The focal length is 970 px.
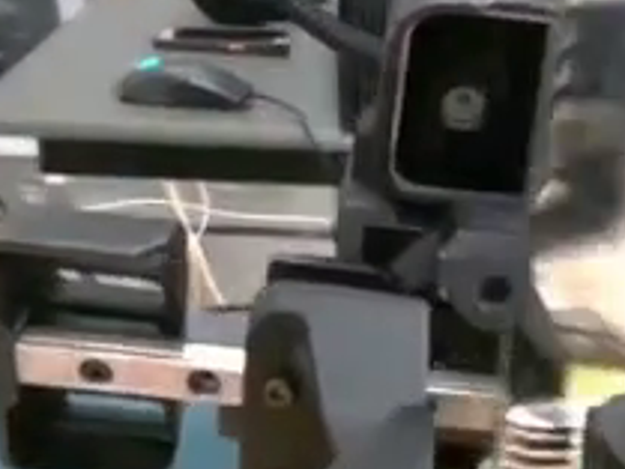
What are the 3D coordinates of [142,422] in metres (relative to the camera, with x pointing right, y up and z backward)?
(-0.035, -0.039, -0.206)

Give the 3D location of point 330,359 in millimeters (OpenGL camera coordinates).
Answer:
(3, -21, -161)

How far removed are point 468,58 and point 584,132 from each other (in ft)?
0.29

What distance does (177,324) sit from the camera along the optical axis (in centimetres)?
19.3

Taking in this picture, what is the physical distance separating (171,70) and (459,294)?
792mm

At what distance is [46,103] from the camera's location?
0.94m

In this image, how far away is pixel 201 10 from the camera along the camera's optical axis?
1.24 m

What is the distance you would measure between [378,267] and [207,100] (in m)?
0.75

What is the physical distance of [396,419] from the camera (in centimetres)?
9.9

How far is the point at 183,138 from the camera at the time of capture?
2.886ft

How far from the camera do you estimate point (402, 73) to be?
0.594 ft

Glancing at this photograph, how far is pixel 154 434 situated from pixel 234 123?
70.9 cm

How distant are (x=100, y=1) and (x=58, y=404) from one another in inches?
48.20

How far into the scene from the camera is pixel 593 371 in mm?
101

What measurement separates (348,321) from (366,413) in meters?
0.02

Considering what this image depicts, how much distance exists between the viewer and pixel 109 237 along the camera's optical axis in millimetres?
191

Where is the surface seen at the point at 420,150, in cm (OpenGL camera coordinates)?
(2.2, 1.6, -19.1)

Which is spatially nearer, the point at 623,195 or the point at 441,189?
the point at 623,195

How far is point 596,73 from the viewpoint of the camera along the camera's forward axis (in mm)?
90
